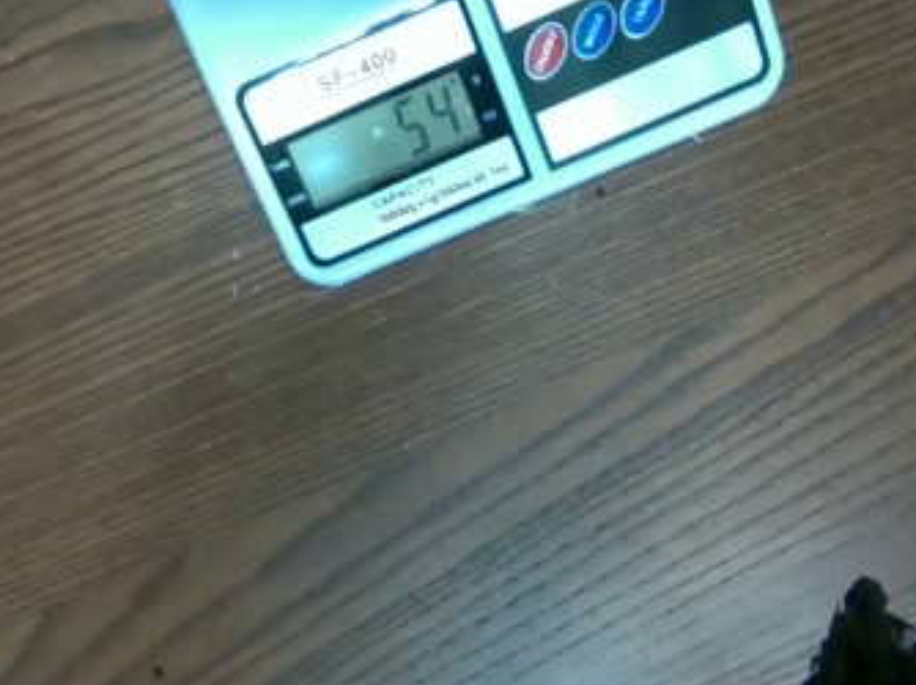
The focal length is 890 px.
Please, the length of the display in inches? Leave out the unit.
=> 2
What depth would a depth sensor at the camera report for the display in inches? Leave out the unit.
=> 10
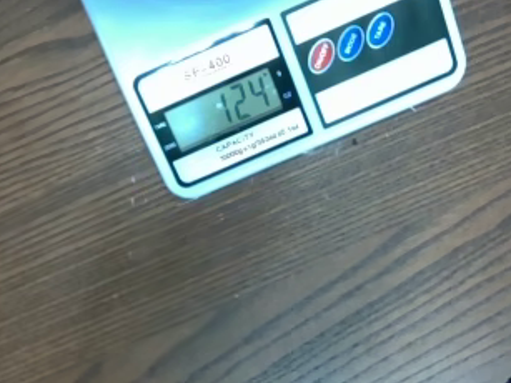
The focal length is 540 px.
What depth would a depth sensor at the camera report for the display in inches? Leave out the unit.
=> 10
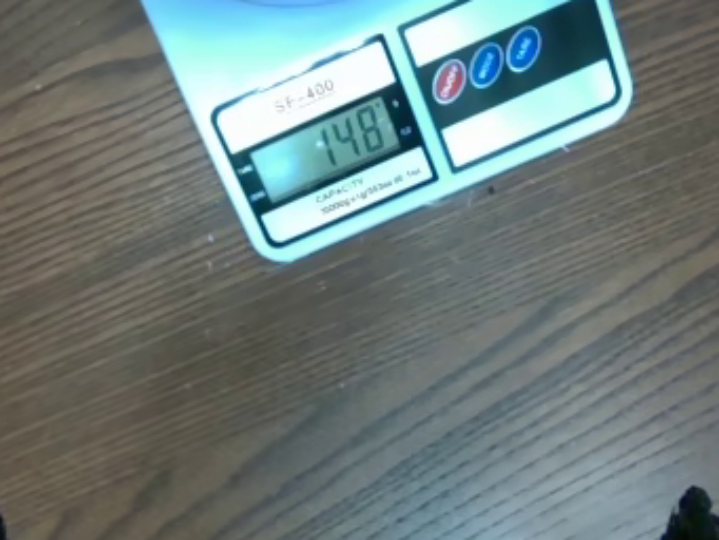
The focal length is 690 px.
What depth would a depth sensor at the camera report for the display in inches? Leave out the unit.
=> 10
